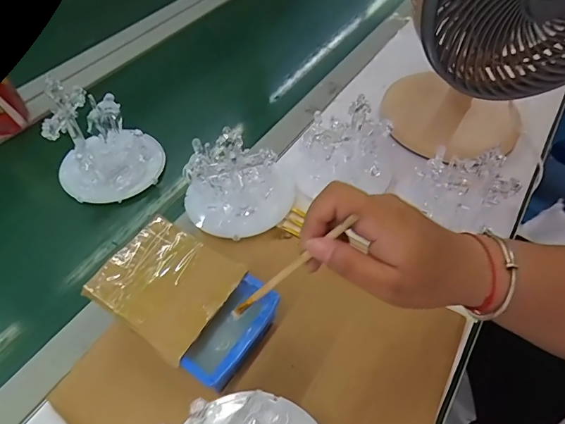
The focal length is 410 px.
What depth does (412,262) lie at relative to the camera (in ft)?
0.814

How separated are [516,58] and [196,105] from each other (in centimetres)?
103.5

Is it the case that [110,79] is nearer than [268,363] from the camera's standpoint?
No

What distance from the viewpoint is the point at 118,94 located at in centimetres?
122.2

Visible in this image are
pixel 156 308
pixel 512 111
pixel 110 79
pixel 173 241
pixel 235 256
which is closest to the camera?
pixel 156 308

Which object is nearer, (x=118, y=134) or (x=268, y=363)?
(x=268, y=363)

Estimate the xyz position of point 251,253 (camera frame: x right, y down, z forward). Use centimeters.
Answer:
(-3.4, 4.6, 44.6)

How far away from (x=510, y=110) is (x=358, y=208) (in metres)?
0.406

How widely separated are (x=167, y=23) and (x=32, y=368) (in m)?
0.933

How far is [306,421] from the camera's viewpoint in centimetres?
31.4

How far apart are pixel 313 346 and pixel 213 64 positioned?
100.9 cm

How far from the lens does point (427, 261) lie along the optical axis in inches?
9.88

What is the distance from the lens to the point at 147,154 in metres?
0.553

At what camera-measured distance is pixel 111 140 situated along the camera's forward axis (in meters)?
0.547

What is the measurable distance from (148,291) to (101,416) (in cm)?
11.1

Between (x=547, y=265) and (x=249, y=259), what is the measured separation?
0.890 ft

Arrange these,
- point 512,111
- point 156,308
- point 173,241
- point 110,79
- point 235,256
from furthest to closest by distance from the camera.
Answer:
point 110,79 > point 512,111 > point 235,256 > point 173,241 > point 156,308

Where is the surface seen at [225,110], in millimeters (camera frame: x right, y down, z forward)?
(-185, -329, 1327)

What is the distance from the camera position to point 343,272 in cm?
25.7

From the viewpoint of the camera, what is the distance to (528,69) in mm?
430

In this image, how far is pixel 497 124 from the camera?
1.803ft

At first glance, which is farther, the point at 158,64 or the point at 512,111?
the point at 158,64

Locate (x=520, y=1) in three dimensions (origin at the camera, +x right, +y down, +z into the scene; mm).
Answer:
(216, -190, 368)
